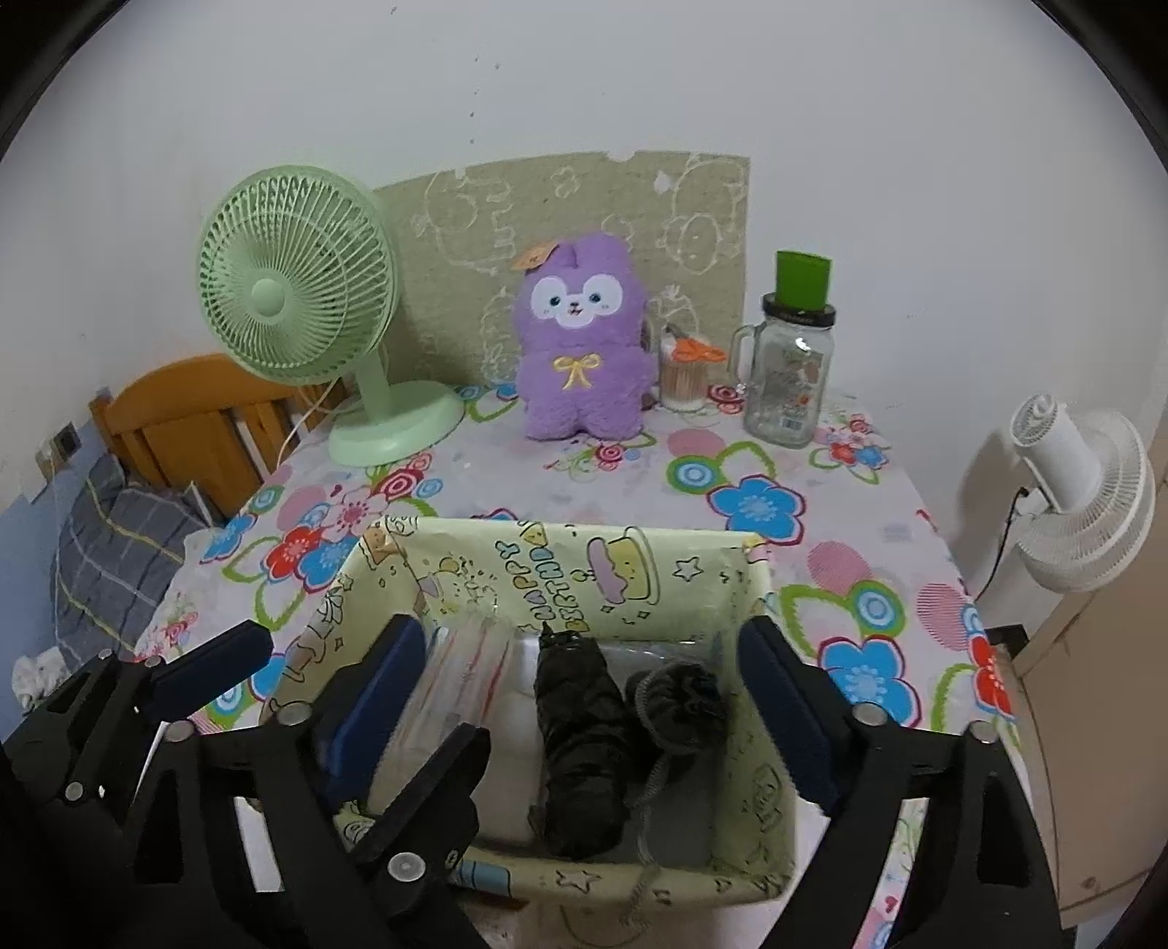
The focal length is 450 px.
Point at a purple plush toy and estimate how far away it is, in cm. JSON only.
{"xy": [581, 344], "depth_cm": 40.3}
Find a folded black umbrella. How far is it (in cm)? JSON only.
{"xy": [581, 738], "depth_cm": 16.2}
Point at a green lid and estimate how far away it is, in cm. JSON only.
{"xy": [803, 281], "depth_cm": 31.9}
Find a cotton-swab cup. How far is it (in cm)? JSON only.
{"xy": [683, 373], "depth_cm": 44.6}
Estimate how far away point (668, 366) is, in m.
0.451
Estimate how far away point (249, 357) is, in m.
0.324
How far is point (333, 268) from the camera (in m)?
0.282
